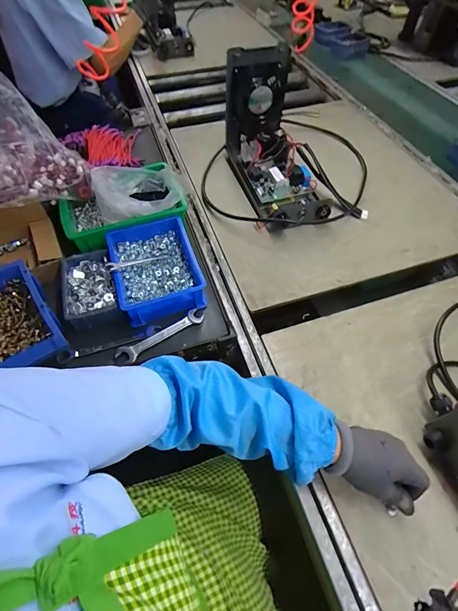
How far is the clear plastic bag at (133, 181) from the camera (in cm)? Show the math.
Edge pixels: (97, 205), (183, 186)
Physical size ≈ 18.2 cm
Size in pixels = √((183 − 97)² + (205 − 186)²) = 88 px
Focal length ≈ 320 px
Depth = focal length × physical size / size in pixels = 320 × 18.2 / 88 = 66.2 cm
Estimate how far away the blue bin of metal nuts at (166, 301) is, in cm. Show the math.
Edge pixels: (145, 223), (167, 317)
Physical size ≈ 18.5 cm
Size in pixels = √((167 − 145)² + (317 − 223)²) = 97 px
Depth = focal length × physical size / size in pixels = 320 × 18.5 / 97 = 61.0 cm
